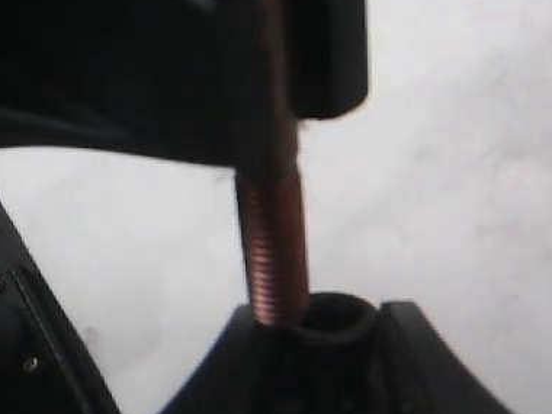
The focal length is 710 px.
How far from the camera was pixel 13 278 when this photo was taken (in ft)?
1.48

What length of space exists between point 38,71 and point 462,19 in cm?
34.9

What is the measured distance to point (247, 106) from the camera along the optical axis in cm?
8.4

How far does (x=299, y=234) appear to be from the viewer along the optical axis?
103mm

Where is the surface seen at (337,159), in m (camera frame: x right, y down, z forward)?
(0.035, -0.027, 0.403)

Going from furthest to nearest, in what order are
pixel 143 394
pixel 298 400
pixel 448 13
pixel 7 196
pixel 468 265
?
pixel 7 196
pixel 448 13
pixel 143 394
pixel 468 265
pixel 298 400

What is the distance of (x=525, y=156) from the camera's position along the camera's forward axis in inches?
13.87

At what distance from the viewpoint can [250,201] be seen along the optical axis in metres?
0.10

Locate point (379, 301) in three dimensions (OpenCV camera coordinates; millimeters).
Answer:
(51, 46, 349)

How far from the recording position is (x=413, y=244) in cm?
35.6

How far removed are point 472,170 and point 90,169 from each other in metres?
0.26

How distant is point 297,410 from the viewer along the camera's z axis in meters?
0.11

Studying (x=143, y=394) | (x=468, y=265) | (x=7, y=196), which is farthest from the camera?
(x=7, y=196)

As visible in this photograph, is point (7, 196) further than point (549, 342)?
Yes

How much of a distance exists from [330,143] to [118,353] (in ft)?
0.54

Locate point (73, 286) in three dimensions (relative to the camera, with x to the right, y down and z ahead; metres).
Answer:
(-0.120, 0.047, 0.441)

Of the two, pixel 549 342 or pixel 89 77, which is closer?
pixel 89 77

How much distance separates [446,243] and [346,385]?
0.25 metres

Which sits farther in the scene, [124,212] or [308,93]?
[124,212]

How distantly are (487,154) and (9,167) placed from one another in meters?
0.34

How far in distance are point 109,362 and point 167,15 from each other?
1.132 feet

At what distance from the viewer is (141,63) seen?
0.09 meters

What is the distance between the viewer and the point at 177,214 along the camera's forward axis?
1.423 ft
